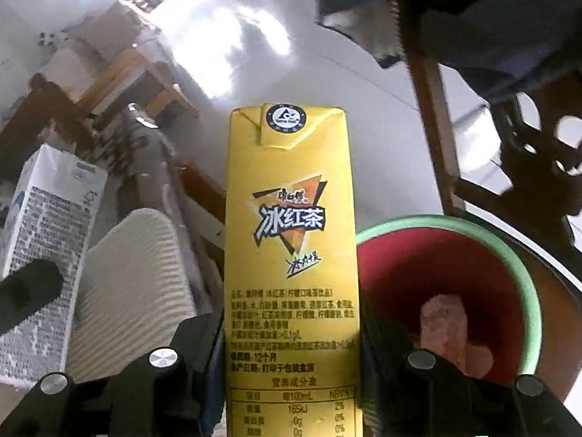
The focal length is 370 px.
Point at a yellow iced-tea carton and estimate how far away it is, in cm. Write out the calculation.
Location: (293, 324)
Endpoints: (223, 323), (359, 320)
Size in pixels = sqrt((359 - 223)**2 + (323 - 320)**2) = 136 px
True size ~ 3.5 cm
Depth = focal length * true size / size in pixels = 370 * 3.5 / 136 = 9.5 cm
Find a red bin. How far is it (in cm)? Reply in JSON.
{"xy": [499, 276], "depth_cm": 29.0}
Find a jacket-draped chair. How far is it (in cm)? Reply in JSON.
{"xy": [559, 156], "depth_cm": 31.6}
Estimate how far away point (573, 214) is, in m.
0.34
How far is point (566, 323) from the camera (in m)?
0.40
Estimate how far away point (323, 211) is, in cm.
10.0
